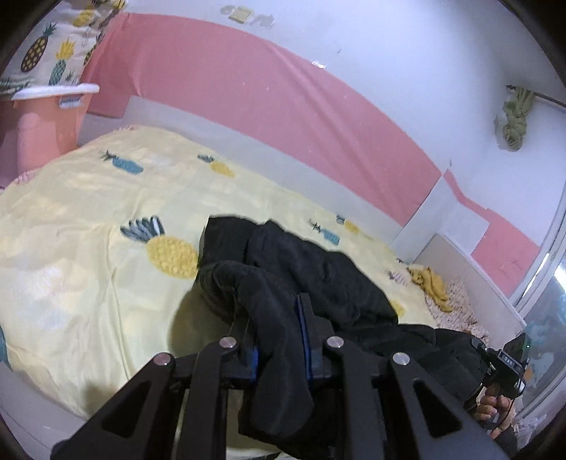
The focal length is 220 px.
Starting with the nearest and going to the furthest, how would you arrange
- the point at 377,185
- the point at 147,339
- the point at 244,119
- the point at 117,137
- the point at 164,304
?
1. the point at 147,339
2. the point at 164,304
3. the point at 117,137
4. the point at 244,119
5. the point at 377,185

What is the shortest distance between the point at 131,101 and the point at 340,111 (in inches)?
39.36

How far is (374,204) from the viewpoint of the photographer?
1.157m

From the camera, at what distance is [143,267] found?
29.2 centimetres

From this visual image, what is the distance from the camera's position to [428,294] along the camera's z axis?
1.047 meters

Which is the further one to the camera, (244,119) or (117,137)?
(244,119)

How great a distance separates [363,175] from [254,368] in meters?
1.154

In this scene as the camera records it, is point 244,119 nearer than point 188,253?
No

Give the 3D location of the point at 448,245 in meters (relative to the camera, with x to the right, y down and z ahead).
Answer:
(1.154, 0.017, 1.168)

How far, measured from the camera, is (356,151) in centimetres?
98.0

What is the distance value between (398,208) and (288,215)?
0.772 metres

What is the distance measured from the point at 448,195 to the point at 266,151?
4.126 ft

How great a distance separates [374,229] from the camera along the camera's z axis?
125.3 cm

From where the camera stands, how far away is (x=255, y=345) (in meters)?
0.082

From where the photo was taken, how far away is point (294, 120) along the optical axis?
878 millimetres

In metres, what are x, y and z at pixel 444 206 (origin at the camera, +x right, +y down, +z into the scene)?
(1.162, -0.252, 1.208)

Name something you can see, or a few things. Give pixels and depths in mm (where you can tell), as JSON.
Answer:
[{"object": "yellow pineapple-print sheet", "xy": [88, 248]}, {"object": "black puffer jacket", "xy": [318, 276]}, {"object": "yellow cloth", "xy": [430, 283], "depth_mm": 1068}, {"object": "pink tub", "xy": [42, 123]}]

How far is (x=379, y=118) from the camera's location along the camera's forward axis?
88.8cm
